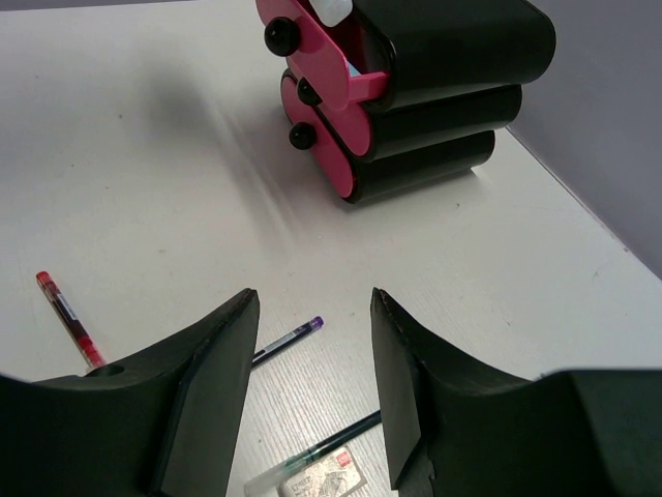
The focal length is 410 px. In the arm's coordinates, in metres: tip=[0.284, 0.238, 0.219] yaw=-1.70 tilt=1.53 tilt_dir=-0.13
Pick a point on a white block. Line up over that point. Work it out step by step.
White block: at (325, 478)
Spot straight below the gripper: (274, 431)
Error right in the image ≈ 0.038 m
Error up in the image ≈ -0.033 m
Image right, in the arm's axes = (cos(yaw), sin(yaw)) = (cos(-1.70), sin(-1.70)) = (-0.129, -0.992)
Image up, in the arm's axes = (-sin(yaw), cos(yaw)) = (0.992, -0.129)
Move = error right * image right + error up * image up = 0.038 * (-0.129, -0.992) + (-0.033) * (0.992, -0.129) = (-0.038, -0.033) m
New position = tip + move = (0.284, 0.238) + (-0.038, -0.033) = (0.246, 0.205) m
Length of the move = sqrt((-0.038)^2 + (-0.033)^2) = 0.050 m
Lined up to begin with (within 0.02 m)? 0.050 >= 0.02, so no
